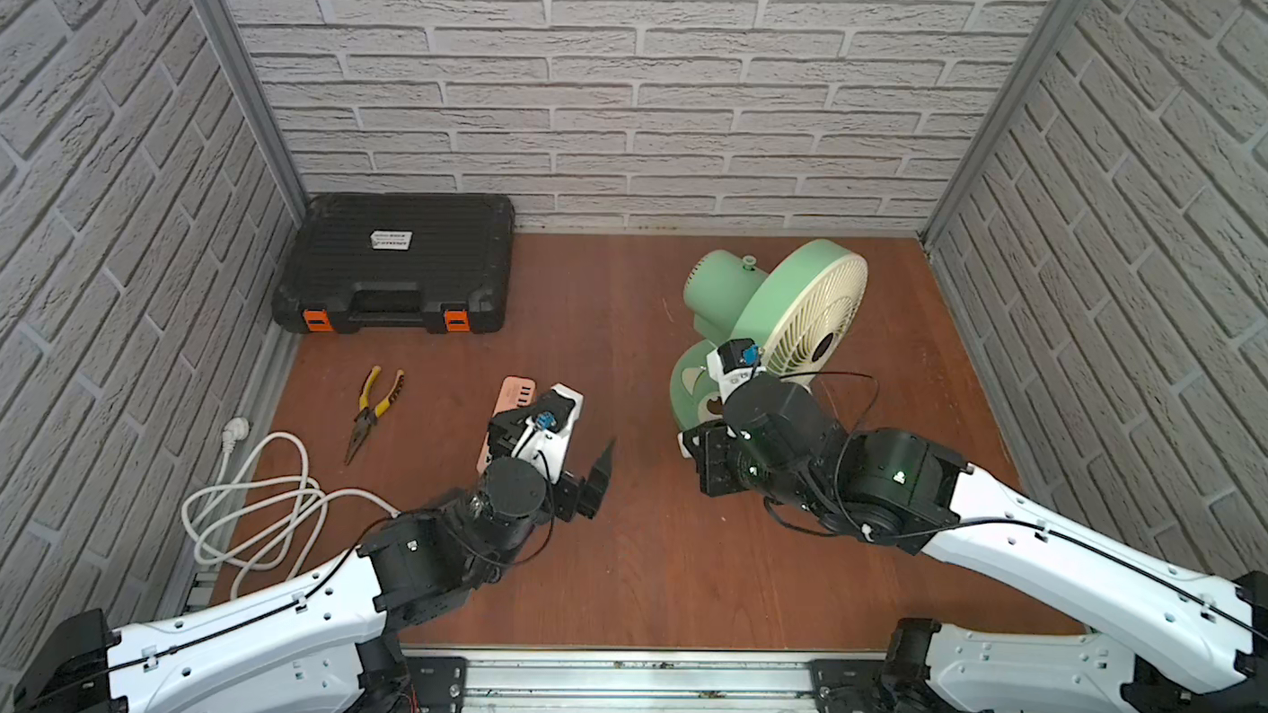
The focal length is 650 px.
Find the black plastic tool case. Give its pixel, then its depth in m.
(397, 259), 1.095 m
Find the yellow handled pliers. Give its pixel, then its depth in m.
(366, 416), 0.975 m
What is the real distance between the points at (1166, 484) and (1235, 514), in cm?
8.3
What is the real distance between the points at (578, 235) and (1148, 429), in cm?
86.7
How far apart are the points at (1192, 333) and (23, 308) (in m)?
1.219
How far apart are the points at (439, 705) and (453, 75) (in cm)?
85.6
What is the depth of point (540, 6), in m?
0.929
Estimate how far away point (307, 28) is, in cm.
95.9
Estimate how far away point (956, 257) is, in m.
1.198
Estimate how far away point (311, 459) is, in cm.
92.3
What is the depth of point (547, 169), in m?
1.158
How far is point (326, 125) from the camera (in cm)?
108.2
